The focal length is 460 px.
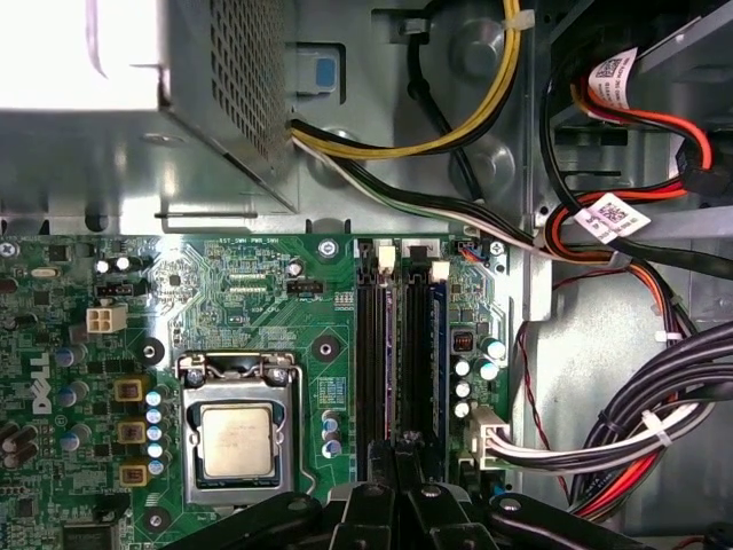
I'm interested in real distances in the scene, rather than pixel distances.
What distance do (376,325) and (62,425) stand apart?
0.14 m

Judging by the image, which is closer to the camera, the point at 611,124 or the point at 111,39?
the point at 111,39

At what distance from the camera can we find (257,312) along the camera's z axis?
0.643 ft

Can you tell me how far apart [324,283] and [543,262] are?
0.10 m

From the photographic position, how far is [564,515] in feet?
0.29

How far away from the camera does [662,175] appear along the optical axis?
0.680ft

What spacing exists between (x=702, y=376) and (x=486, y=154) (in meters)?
0.12

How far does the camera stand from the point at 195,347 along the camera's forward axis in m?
0.20

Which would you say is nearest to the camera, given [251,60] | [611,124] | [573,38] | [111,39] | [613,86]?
[111,39]

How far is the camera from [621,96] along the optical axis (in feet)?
0.45

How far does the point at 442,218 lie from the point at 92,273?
15.1cm

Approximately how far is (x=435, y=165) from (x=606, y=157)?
78 millimetres

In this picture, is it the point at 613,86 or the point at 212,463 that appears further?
the point at 212,463

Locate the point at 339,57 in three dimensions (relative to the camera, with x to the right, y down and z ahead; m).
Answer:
(-0.011, -0.100, 0.201)

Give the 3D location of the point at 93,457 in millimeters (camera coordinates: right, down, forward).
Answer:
(-119, 77, 196)

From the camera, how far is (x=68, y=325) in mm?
192

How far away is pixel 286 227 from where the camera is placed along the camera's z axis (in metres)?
0.20

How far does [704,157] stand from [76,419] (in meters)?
0.25

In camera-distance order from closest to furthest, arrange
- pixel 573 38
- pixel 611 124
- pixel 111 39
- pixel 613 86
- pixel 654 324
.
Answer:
1. pixel 111 39
2. pixel 613 86
3. pixel 573 38
4. pixel 611 124
5. pixel 654 324

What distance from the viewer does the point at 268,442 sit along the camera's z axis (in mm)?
194

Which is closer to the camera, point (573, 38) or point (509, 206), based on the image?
point (573, 38)

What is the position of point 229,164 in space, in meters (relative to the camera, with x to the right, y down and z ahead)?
(-0.025, -0.022, 0.085)

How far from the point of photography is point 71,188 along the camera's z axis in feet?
0.38
